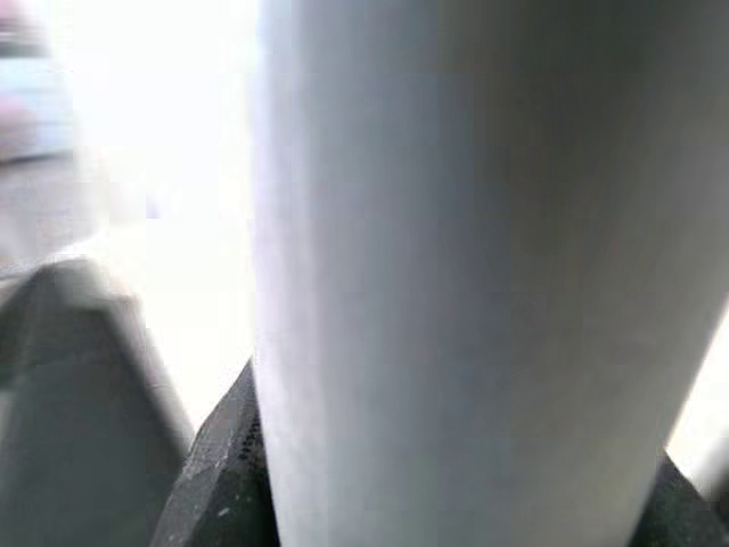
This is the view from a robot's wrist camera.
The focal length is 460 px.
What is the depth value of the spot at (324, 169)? 4.7 cm
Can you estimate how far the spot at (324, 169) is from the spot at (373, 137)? 0.6 cm
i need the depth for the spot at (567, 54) 3.9 cm
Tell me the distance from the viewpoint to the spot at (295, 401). 6.0 cm
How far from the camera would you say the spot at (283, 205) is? 5.1 cm
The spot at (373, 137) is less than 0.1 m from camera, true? Yes
